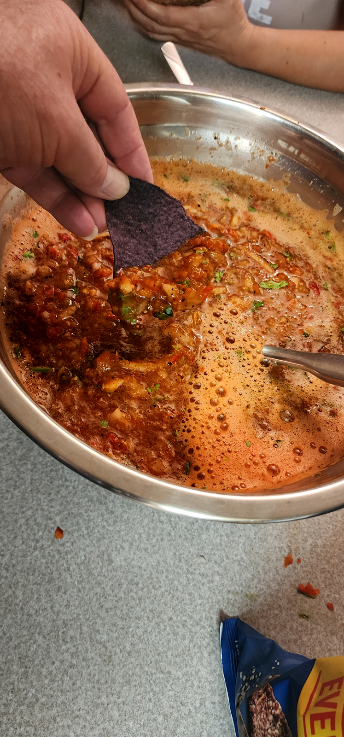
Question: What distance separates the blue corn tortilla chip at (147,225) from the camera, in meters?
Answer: I'd say 0.285m.

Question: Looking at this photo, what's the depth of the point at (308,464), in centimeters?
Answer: It's roughly 26.4cm from the lens.

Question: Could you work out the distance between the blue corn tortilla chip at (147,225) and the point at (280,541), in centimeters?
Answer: Just about 18.6cm.

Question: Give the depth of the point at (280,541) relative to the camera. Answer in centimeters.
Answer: About 26.6cm from the camera.

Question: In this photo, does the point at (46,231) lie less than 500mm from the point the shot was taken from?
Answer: Yes

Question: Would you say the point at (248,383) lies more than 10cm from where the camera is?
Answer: Yes

